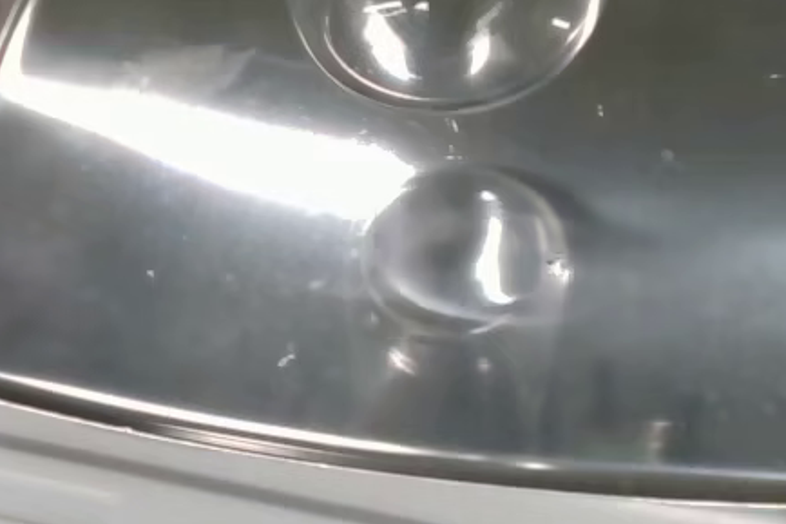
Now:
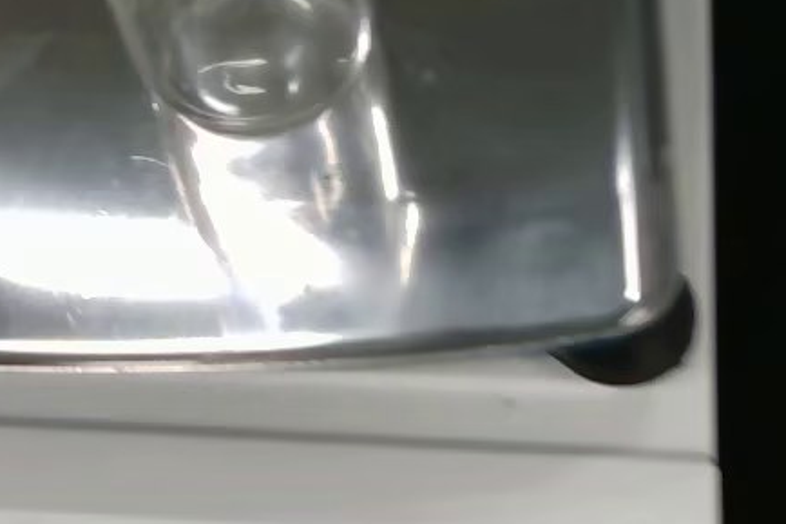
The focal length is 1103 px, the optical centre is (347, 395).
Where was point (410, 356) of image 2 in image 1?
[635, 493]
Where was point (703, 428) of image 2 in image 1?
out of view
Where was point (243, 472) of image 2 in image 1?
out of view
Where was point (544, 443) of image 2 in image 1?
out of view
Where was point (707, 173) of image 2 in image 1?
out of view
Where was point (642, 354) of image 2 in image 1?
out of view
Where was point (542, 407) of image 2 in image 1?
out of view
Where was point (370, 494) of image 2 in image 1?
out of view
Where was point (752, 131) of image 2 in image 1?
out of view
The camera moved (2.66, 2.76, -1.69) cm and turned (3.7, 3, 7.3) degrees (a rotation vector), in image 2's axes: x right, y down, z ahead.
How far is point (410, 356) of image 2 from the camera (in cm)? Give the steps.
Match in image 1: (635, 493)
Lens distortion: small
Without the rotation = (635, 493) rotated by (-3.7, -3, -7.3) degrees = (590, 530)
Disparity in x = 590 - 410 = 180 px
Pixels from centre = 590 - 347 = 243 px
Depth = (focal length × move right - pixels from centre × move ahead) / disparity = (1103 × 2.66 - 243 × (-1.69)) / 180 = (2933.98 - (-410.67)) / 180 = 3344.65 / 180 = 18.6 cm
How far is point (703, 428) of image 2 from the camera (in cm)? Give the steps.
Match in image 1: out of view, so can't triangulate
Estimated depth ≈ 19.6 cm
